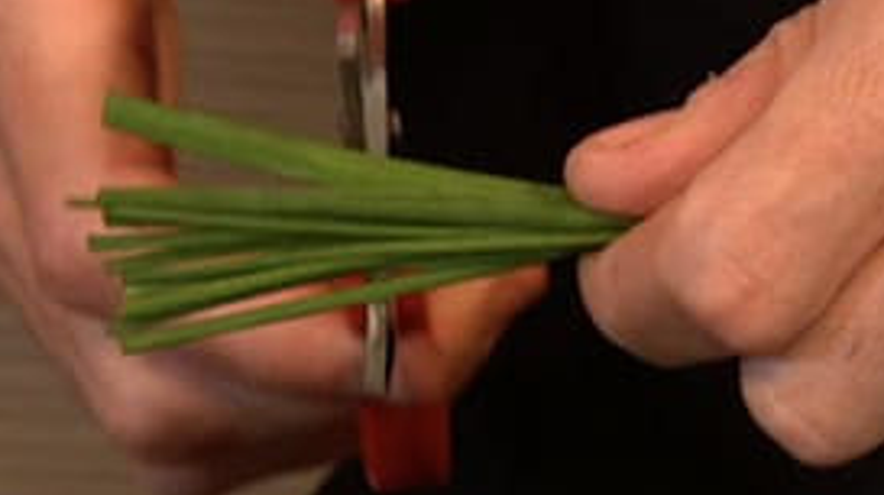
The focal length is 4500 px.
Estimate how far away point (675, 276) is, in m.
0.697
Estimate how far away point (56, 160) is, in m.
0.836
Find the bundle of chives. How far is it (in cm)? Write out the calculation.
Pixel: (309, 231)
Edges: (95, 237), (626, 224)
Size in pixels = √((626 − 95)² + (237 − 224)²) = 531 px
True size ≈ 8.4 cm
Depth = focal length × true size ÷ size in pixels = 4500 × 8.4 ÷ 531 = 71.2 cm
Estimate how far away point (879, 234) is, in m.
0.697
